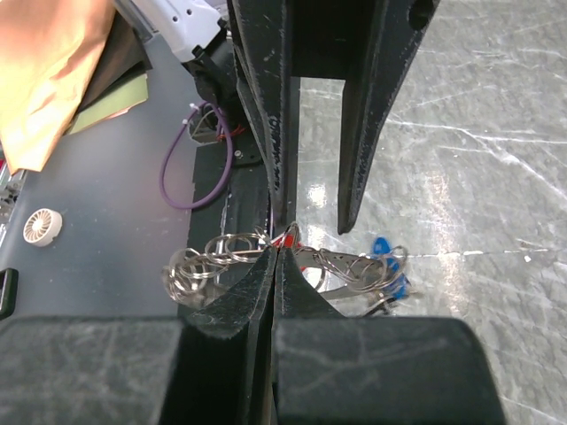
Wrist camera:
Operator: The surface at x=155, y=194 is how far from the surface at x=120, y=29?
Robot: 43.3 centimeters
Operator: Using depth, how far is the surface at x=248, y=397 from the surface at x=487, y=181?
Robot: 42.1 centimeters
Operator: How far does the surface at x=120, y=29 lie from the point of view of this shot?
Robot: 73.4 centimeters
